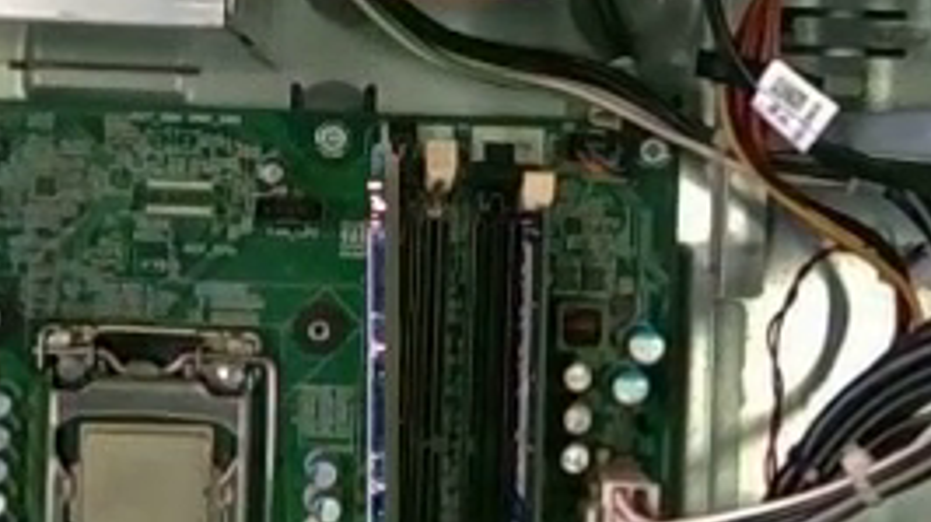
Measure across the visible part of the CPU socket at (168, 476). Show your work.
Actual span ≈ 4.5 cm
Endpoints: (47, 476), (250, 476)
Span in pixels = 250 - 47 = 203 px
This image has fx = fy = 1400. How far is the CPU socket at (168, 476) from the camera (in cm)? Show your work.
Distance = focal length · actual span / span in pixels = 1400 · 4.5 / 203 = 31.0 cm
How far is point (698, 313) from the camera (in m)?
0.317
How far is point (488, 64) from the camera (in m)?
0.315
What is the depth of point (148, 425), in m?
0.309
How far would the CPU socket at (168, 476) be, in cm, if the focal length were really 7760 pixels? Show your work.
Distance = focal length · actual span / span in pixels = 7760 · 4.5 / 203 = 172.0 cm
